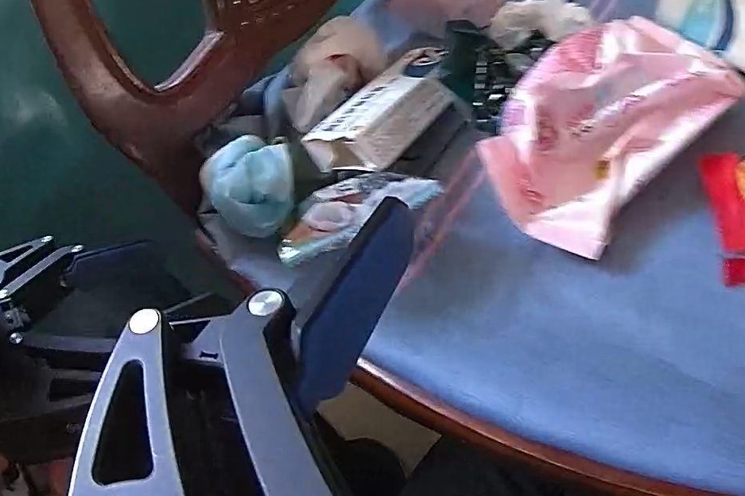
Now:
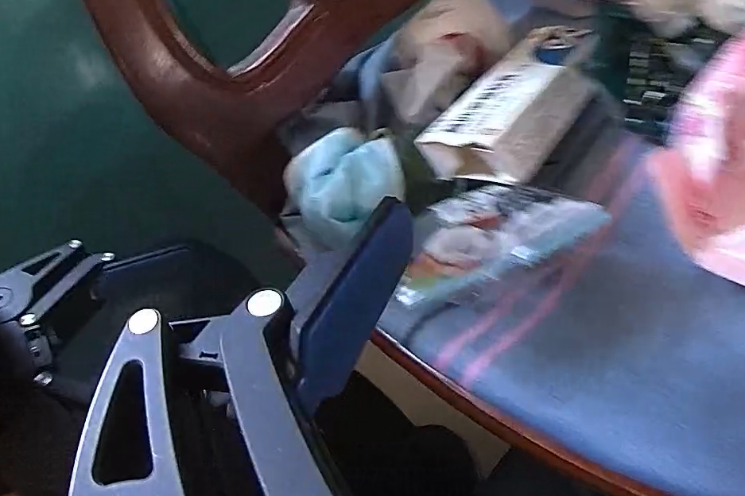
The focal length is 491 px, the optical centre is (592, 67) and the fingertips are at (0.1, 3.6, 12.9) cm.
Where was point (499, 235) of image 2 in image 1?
[359, 207]
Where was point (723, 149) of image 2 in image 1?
[538, 134]
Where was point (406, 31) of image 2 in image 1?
[300, 54]
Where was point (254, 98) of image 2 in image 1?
[175, 110]
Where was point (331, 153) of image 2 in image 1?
[236, 152]
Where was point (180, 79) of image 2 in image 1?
[117, 94]
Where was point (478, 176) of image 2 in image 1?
[350, 167]
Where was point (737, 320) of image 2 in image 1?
[566, 281]
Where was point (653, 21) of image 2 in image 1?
[498, 36]
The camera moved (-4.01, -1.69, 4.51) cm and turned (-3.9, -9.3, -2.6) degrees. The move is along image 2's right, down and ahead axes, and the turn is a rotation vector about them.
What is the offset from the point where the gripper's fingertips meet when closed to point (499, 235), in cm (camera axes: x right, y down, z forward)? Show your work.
In image 1: (359, 207)
Lens distortion: too large to triangulate
Depth by eye ≈ 17.4 cm
Right of the camera ≈ -3.5 cm
Down from the camera ≈ 6.3 cm
Offset = (right, down, depth) − fingertips = (-3.5, 6.3, 17.4) − (0.1, 3.6, 12.9) = (-3.6, 2.7, 4.5) cm
Between the fingers? no
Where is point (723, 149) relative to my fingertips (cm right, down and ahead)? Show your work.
In image 1: (538, 134)
Lens distortion: small
With the camera's turn undone = (538, 134) rotated by (3.9, 9.3, 2.6) degrees = (616, 99)
Parallax in x = 616 − 723 = -107 px
Pixels from centre = 616 − 592 = 24 px
Depth = (focal length × move right − pixels from centre × move ahead) / parallax = (491 × (-4.01) − 24 × 4.51) / (-107) = (-1968.91 − 108.24) / (-107) = -2077.15 / (-107) = 19.4 cm
Right of the camera ≈ 5.4 cm
Down from the camera ≈ 3.4 cm
Offset = (right, down, depth) − fingertips = (5.4, 3.4, 19.4) − (0.1, 3.6, 12.9) = (5.3, -0.2, 6.5) cm
Between the fingers? no
